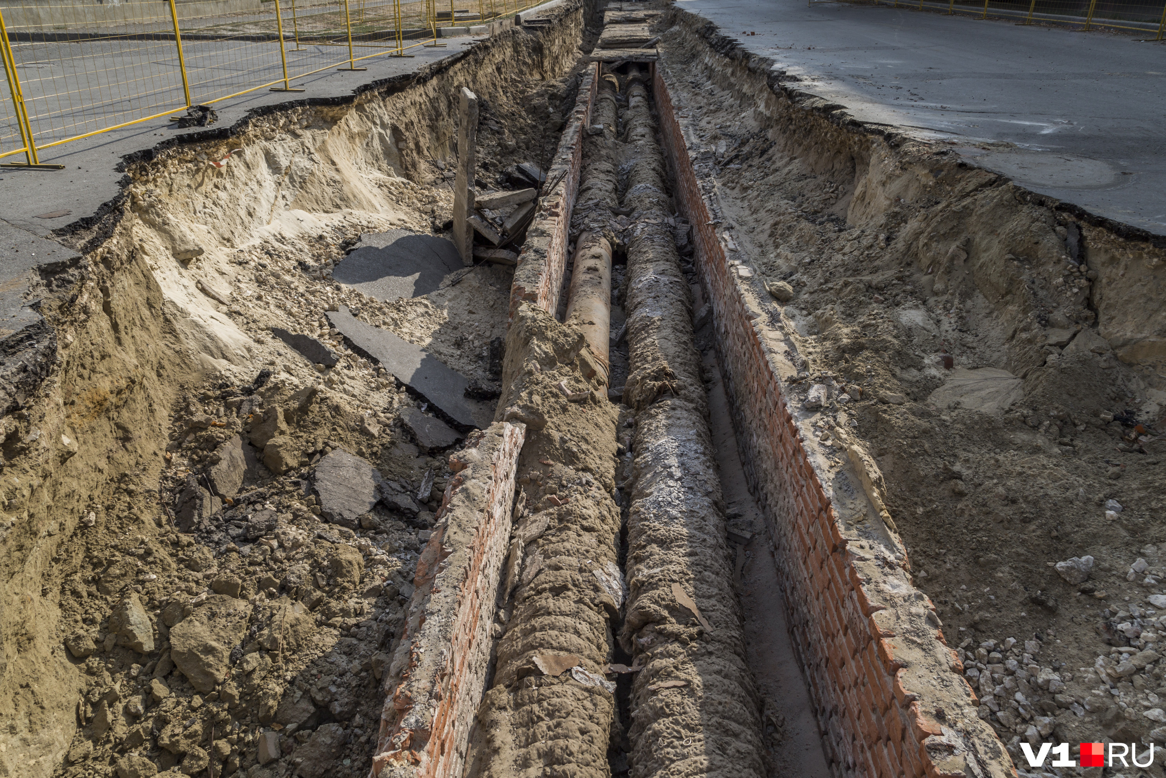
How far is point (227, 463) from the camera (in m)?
4.109
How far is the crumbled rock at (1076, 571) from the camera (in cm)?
290.2
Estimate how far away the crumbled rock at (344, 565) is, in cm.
387.1
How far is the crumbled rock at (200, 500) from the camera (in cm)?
386.1
